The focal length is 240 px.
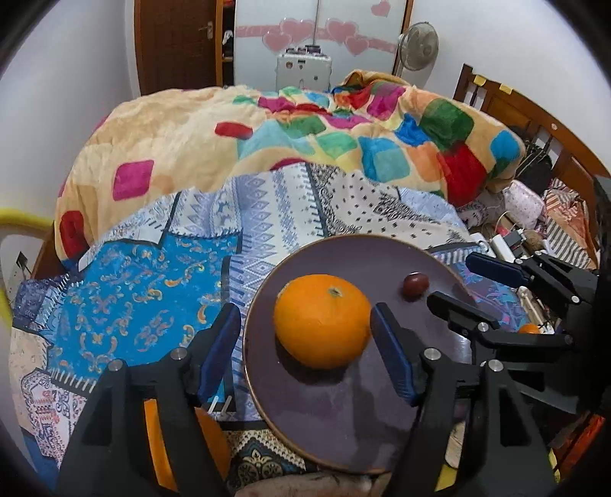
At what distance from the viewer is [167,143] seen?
38.3cm

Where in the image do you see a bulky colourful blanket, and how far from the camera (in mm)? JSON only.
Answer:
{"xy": [306, 145], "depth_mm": 438}

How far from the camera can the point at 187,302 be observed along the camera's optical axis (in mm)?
173

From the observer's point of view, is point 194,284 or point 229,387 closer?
point 229,387

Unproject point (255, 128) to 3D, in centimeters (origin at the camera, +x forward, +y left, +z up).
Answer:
(49.1, 11.9, 27.7)

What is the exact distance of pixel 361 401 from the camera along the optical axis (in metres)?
0.13

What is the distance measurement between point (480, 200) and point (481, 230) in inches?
4.08

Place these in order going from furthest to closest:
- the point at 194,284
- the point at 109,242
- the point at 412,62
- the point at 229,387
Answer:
the point at 412,62 > the point at 109,242 > the point at 194,284 > the point at 229,387

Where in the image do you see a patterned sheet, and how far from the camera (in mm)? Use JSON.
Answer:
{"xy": [153, 298], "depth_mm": 168}

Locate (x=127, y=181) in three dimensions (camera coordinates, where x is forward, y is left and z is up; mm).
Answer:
(327, 329, 119)

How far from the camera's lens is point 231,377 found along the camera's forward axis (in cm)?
14.1

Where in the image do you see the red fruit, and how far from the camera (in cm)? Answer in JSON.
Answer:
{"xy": [415, 285], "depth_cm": 18.2}

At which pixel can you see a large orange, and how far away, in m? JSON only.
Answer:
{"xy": [323, 319], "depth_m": 0.119}

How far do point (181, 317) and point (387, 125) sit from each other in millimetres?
725

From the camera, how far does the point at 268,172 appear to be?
334mm

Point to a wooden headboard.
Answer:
(534, 125)

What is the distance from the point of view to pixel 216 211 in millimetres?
320

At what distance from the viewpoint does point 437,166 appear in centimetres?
45.3

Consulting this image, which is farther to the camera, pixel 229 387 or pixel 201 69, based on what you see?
pixel 201 69

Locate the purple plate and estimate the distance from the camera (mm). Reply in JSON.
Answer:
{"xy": [343, 428], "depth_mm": 116}

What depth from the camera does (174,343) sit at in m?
0.15

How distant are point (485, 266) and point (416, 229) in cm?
11.7

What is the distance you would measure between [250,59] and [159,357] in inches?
75.68
